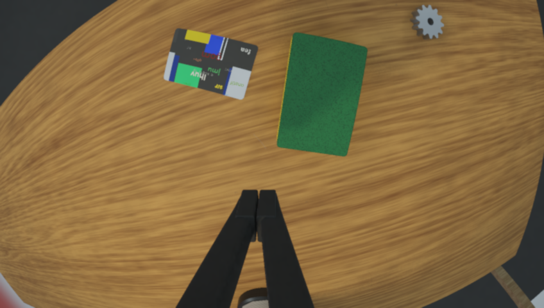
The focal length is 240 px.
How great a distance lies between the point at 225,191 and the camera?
0.845 feet

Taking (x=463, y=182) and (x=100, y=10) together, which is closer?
(x=463, y=182)

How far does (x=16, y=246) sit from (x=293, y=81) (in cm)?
78.4

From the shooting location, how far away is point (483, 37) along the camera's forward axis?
187mm

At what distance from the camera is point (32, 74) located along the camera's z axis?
210mm

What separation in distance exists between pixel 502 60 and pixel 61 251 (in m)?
0.795

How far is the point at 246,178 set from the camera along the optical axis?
25.2cm

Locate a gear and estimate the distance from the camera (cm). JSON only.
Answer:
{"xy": [423, 24], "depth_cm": 18.1}

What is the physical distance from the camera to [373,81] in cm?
21.5

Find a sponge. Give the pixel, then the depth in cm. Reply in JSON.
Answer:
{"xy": [321, 94], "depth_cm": 19.4}

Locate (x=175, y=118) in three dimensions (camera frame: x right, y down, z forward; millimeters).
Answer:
(-99, -37, 232)

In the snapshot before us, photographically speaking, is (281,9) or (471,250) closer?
(281,9)

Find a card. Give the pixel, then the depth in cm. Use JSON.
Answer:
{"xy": [211, 62], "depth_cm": 21.2}

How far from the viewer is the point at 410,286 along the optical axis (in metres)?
0.314

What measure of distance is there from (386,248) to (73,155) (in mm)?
445

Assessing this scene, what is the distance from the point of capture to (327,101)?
19.6 cm

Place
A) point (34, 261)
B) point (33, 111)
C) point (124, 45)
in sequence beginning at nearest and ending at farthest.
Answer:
point (124, 45) < point (33, 111) < point (34, 261)

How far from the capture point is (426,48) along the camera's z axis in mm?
200

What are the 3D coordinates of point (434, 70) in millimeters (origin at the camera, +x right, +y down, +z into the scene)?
(177, -91, 207)

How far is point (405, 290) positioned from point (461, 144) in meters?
0.258
